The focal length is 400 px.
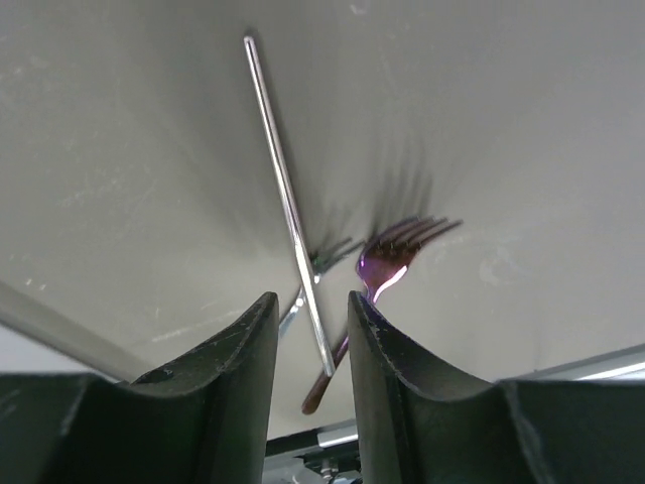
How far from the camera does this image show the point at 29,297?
0.163 m

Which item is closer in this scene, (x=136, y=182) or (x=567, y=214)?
(x=136, y=182)

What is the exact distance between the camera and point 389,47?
0.106 meters

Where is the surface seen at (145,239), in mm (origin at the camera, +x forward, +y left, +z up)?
(147, 66, 2)

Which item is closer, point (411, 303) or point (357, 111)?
point (357, 111)

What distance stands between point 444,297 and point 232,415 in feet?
0.508

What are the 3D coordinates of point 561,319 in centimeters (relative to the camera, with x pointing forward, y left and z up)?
(23.5, -14.4, -4.4)

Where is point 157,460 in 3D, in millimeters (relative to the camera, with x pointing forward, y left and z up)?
(45, 19, -25)

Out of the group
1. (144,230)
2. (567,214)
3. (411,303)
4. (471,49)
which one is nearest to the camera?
(471,49)

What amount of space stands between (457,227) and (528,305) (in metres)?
0.090

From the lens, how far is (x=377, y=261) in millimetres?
169

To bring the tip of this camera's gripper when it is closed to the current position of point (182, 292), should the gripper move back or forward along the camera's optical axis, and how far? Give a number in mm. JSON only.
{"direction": "forward", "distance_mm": 23}

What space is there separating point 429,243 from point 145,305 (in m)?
0.128

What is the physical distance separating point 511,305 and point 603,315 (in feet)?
0.237

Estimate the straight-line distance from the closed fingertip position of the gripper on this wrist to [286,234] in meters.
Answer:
0.027

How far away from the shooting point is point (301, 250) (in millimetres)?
161

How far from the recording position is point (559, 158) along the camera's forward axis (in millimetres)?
142

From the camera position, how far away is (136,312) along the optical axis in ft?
0.586

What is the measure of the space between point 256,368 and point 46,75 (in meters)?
0.092

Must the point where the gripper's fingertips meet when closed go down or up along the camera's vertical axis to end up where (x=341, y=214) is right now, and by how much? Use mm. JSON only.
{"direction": "up", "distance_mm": 32}

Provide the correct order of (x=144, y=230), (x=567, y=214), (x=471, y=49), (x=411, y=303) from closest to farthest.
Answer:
(x=471, y=49) < (x=144, y=230) < (x=567, y=214) < (x=411, y=303)

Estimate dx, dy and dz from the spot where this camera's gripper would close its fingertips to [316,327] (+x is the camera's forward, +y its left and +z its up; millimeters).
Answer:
(57, -1, -22)

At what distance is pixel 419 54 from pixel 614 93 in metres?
0.068

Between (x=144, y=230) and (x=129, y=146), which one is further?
(x=144, y=230)

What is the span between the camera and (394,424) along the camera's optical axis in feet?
0.206

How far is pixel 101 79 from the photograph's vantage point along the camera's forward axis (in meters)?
0.103

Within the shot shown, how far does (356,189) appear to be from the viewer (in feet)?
0.463
